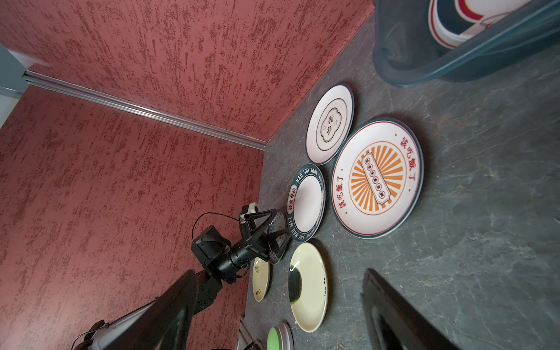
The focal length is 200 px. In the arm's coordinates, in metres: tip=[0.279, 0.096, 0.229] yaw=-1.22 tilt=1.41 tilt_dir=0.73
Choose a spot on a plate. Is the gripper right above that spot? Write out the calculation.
Plate: pixel (374, 201)
Going straight down, the gripper lands at: (514, 305)
Gap right in the picture ≈ -0.084 m
Gap up in the picture ≈ 0.140 m
Picture right, in the arm's axes = (cos(yaw), sin(yaw)) = (cos(-1.22), sin(-1.22)) = (0.344, -0.939)
Picture up, in the arm's axes = (-sin(yaw), cos(yaw)) = (0.939, 0.344)
Move = gap right × picture right + gap up × picture up = -0.084 × (0.344, -0.939) + 0.140 × (0.939, 0.344) = (0.103, 0.127) m
Goal = tip + move = (0.279, 0.096) + (0.103, 0.127) = (0.382, 0.223) m
Length of the move = √(0.103² + 0.127²) = 0.164 m
Lined up (within 0.02 m)? 0.164 ≥ 0.02, so no
